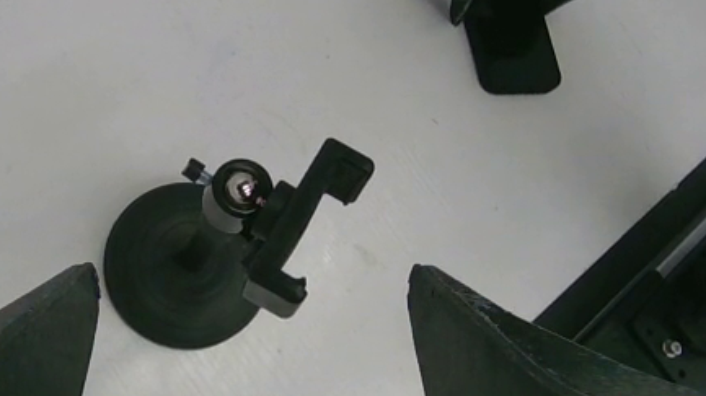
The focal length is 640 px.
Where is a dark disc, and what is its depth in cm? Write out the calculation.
Location: (185, 305)
Endpoints: (126, 209), (229, 336)
Span in the image = sqrt((229 - 126)^2 + (336 - 209)^2) = 164 px
Actual span ≈ 10.8 cm
Depth = focal length * actual span / span in the image = 640 * 10.8 / 164 = 42.1 cm
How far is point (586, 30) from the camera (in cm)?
58.7
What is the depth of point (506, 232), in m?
0.505
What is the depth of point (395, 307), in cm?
46.3
